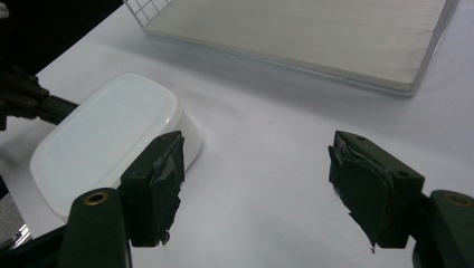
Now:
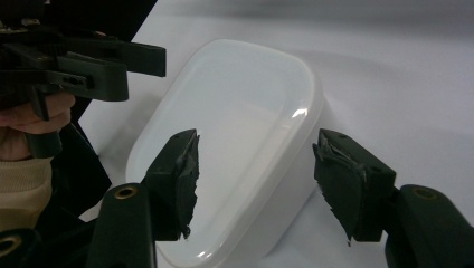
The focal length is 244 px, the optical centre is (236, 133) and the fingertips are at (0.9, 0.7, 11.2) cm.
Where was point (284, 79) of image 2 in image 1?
[161, 102]
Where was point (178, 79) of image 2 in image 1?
[92, 96]
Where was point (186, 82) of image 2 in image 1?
[97, 96]
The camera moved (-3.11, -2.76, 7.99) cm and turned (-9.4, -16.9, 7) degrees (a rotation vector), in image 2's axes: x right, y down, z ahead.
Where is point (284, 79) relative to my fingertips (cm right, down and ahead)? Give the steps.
Same point in image 1: (161, 102)
Lens distortion: small
Without the rotation = (161, 102) rotated by (9.4, 16.9, -7) degrees = (228, 67)
Disparity in x = 228 - 284 = -56 px
Pixels from centre = 228 - 236 = -8 px
Depth = (focal length * move right - pixels from centre * move ahead) / disparity = (244 * (-3.11) - (-8) * 7.99) / (-56) = (-758.84 - (-63.92)) / (-56) = -694.92 / (-56) = 12.4 cm
Right of the camera = (x - centre x) * depth / focal length = (284 - 236) * 12.4 / 244 = 2.4 cm
Down from the camera = (y - centre y) * depth / focal length = (79 - 133) * 12.4 / 244 = -2.7 cm
From the fingertips = (right, down, depth) - fingertips = (2.4, -2.7, 12.4) - (0.9, 0.7, 11.2) = (1.5, -3.4, 1.2) cm
Between the fingers? no
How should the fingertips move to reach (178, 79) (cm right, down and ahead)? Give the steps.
Same point in image 1: (92, 96)
Lens distortion: small, but the parallax is too slight for a reliable depth
Depth by eye ~ 17.9 cm
Right of the camera = (x - centre x) * depth / focal length = (178 - 236) * 17.9 / 244 = -4.3 cm
Down from the camera = (y - centre y) * depth / focal length = (79 - 133) * 17.9 / 244 = -4.0 cm
From the fingertips = (right, down, depth) - fingertips = (-4.3, -4.0, 17.9) - (0.9, 0.7, 11.2) = (-5.2, -4.7, 6.7) cm
Between the fingers? no
